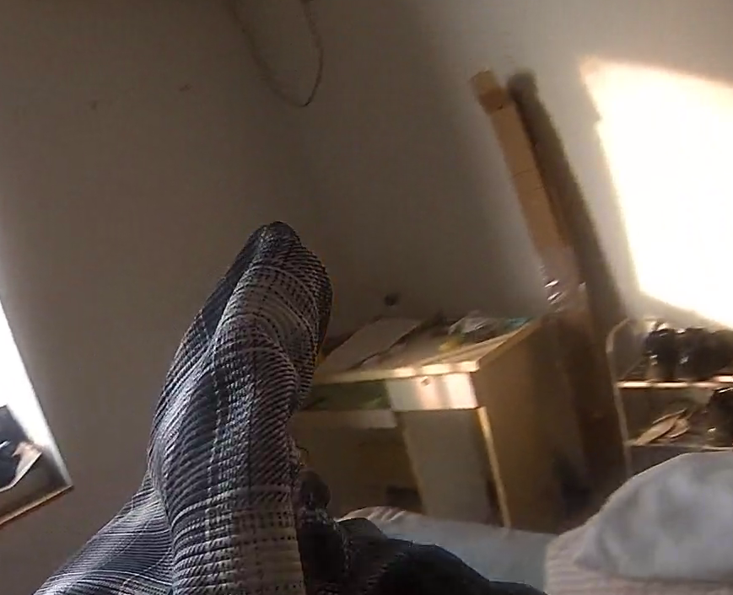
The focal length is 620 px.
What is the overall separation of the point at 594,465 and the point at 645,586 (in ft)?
4.112

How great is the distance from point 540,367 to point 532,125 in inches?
25.41

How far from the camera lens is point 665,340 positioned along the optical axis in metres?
1.408

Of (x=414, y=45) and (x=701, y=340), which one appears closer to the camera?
(x=701, y=340)

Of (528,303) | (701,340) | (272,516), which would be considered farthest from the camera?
(528,303)

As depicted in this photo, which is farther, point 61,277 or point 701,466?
point 61,277

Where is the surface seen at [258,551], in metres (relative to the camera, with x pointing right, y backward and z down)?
(-0.016, -0.092, 0.039)

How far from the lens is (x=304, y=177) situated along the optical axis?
2.201m

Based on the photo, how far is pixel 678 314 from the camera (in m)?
1.491

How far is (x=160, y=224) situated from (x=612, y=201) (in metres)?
1.306

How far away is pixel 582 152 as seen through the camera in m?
1.572

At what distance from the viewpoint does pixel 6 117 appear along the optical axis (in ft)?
5.493

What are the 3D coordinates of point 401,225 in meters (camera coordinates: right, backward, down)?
(0.116, -2.031, -0.233)

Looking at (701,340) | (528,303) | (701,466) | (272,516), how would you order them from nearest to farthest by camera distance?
(272,516), (701,466), (701,340), (528,303)

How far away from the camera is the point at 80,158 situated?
1.782 meters

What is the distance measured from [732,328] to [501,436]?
0.649 metres

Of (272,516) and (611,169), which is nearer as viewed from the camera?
(272,516)

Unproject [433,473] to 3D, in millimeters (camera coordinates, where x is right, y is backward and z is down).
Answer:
(171, -1506, 423)

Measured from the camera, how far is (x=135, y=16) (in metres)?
1.971

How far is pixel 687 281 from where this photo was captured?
146.4 centimetres

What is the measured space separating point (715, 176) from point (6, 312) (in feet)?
6.220

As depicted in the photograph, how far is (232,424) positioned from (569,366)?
160.0 centimetres

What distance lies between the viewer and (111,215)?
1803 millimetres
